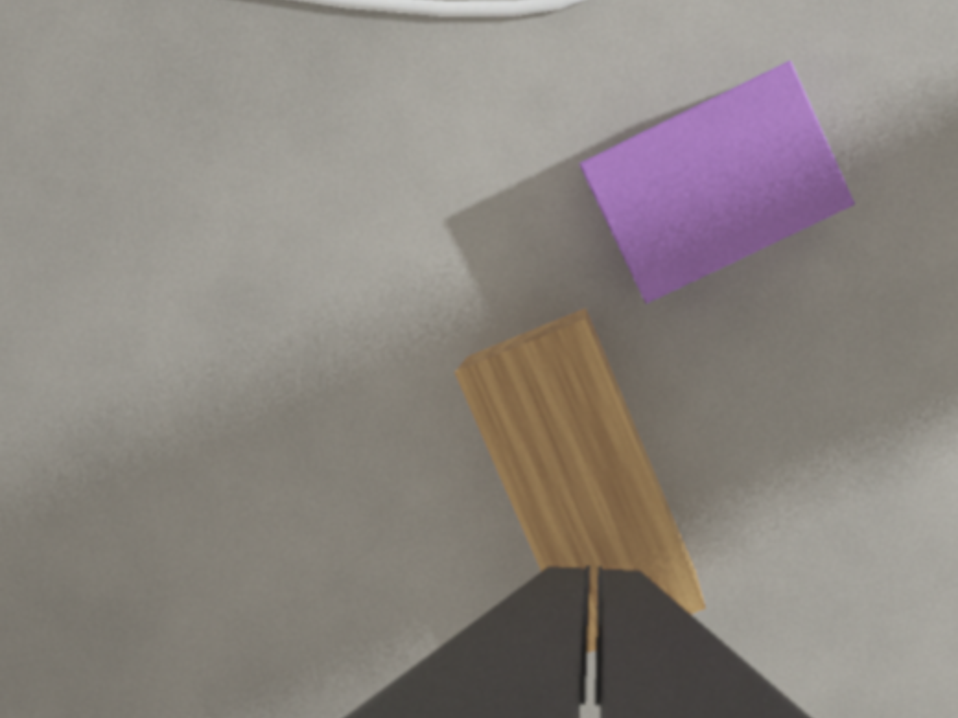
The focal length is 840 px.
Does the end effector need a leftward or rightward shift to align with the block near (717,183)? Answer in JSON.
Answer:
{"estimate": "right"}
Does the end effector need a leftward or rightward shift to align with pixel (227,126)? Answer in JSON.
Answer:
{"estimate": "left"}
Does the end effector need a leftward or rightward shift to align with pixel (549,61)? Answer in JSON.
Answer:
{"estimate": "left"}
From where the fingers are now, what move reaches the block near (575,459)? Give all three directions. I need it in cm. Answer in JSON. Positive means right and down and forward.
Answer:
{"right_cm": -0.5, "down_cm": -0.6, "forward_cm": 5.1}
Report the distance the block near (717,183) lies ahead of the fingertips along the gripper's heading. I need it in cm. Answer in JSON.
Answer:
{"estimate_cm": 5.2}
